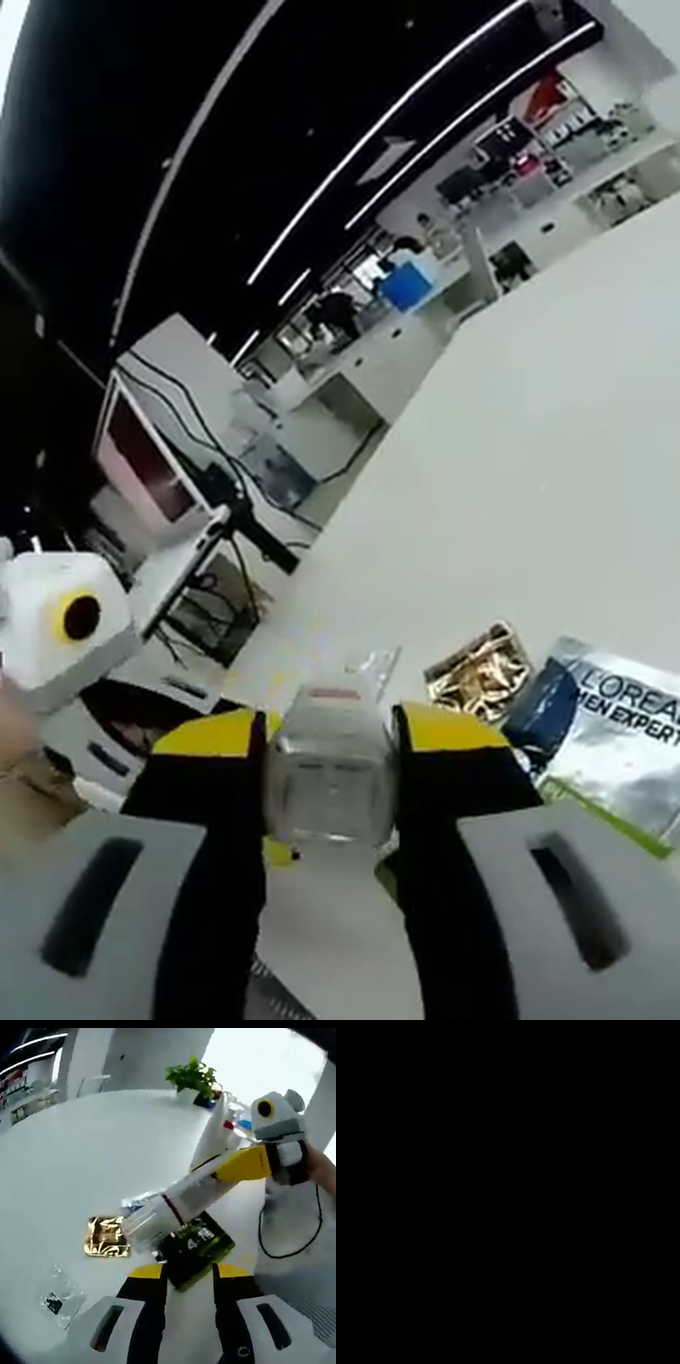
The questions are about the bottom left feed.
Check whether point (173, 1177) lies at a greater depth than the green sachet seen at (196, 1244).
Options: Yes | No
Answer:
Yes
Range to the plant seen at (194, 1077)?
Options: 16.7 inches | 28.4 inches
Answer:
28.4 inches
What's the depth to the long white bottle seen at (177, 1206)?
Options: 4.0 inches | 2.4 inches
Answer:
4.0 inches
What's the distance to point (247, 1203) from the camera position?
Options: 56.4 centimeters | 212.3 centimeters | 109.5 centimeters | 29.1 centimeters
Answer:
29.1 centimeters
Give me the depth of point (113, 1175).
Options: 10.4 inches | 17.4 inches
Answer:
10.4 inches
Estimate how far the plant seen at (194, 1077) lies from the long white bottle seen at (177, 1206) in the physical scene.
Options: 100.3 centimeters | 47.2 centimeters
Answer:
100.3 centimeters
